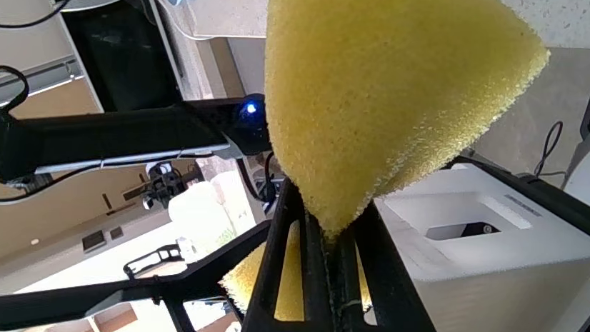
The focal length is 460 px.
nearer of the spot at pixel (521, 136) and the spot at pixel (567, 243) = spot at pixel (567, 243)
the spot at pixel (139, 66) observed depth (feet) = 5.1
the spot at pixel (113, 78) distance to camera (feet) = 5.0
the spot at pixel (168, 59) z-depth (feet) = 5.3
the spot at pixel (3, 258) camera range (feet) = 13.2
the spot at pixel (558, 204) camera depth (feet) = 1.6
